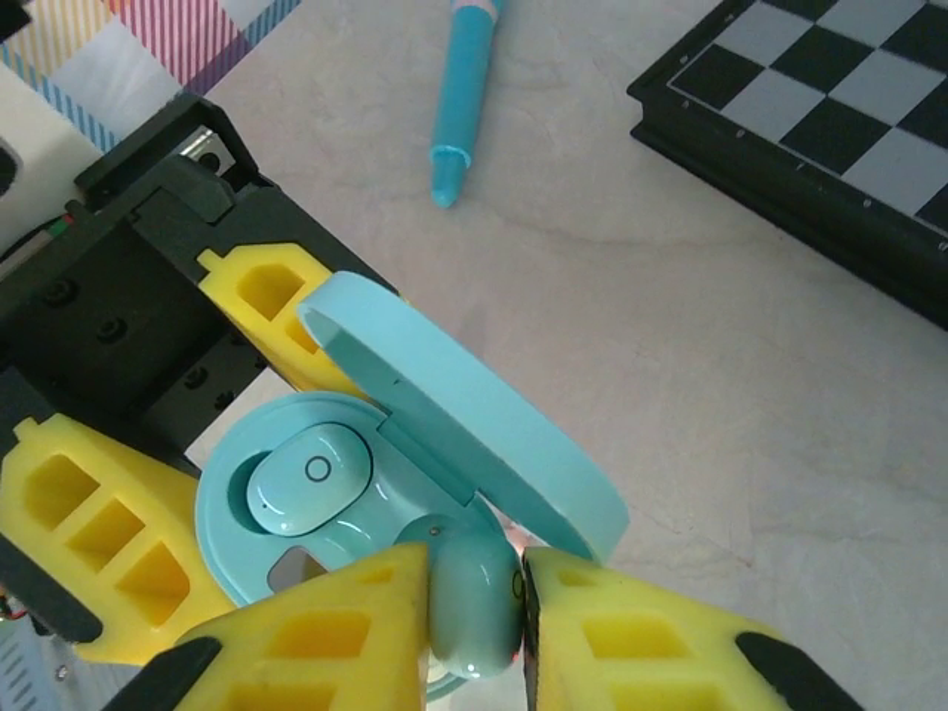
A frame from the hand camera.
<question>If this photo were converted to a disparity image with closer points shown lighter, which would be lighter, the teal pen located at <449, 125> or the small pale blue plastic earbud located at <317, 473>?</question>
<answer>the small pale blue plastic earbud</answer>
<question>For a time-of-flight sensor at the lens, would the small pale blue plastic earbud located at <317, 473> or the teal pen located at <449, 125> return its echo earlier? Answer the teal pen located at <449, 125> or the small pale blue plastic earbud located at <317, 473>.</question>
<answer>the small pale blue plastic earbud</answer>
<question>If the photo is rotated 90 degrees clockwise, which ends up farther left: the small pale blue plastic earbud located at <317, 473> or the teal pen located at <449, 125>?</question>
<answer>the small pale blue plastic earbud</answer>
